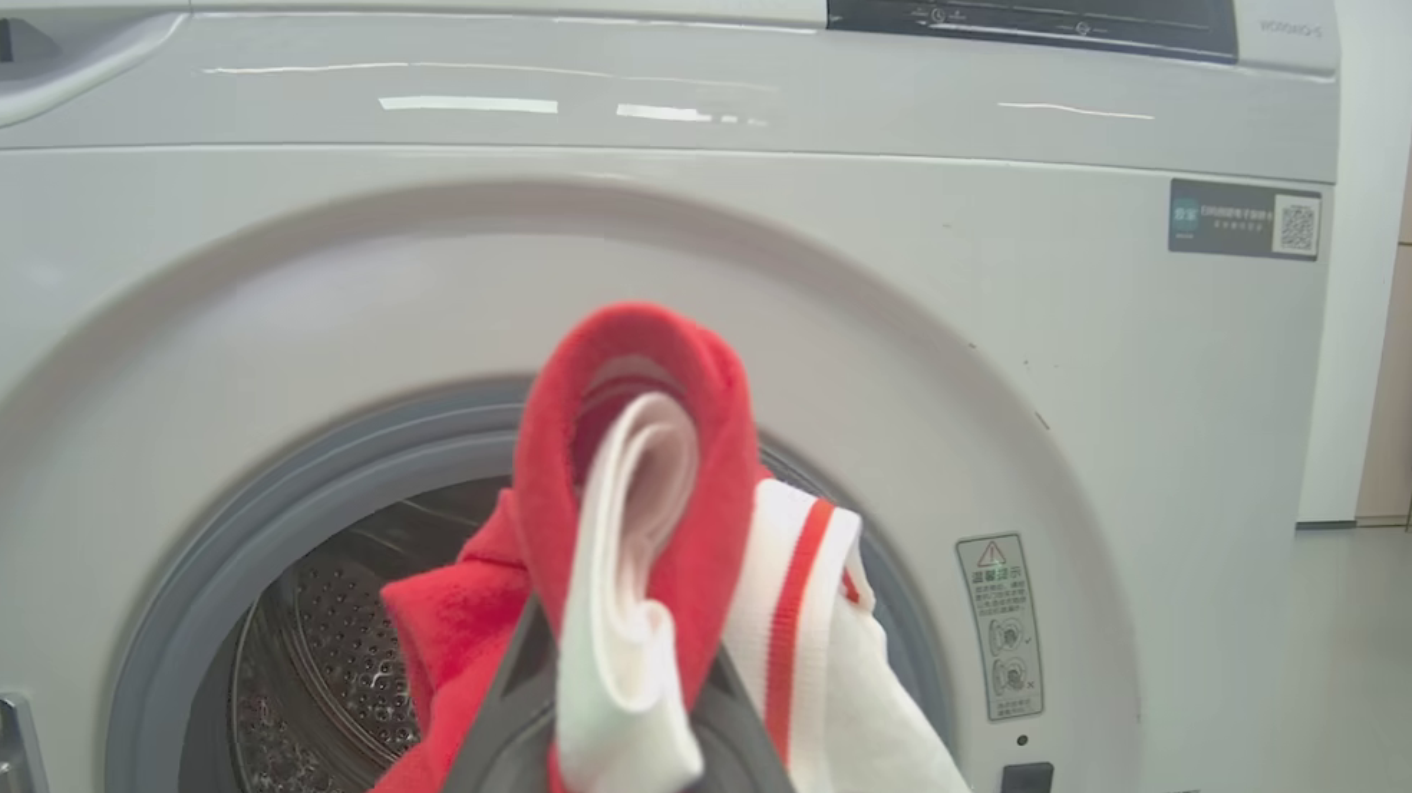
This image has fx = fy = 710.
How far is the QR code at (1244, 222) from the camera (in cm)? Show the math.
Actual size: about 2.3 cm
Edges: (1242, 256), (1247, 183)
Size in the image = sqrt((1247 - 1242)^2 + (256 - 183)^2) = 73 px
Distance from the camera = focal length * actual size / size in the image = 710 * 2.3 / 73 = 22.4 cm
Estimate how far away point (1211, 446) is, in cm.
22.8
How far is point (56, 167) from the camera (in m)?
0.165
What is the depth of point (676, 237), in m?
0.197
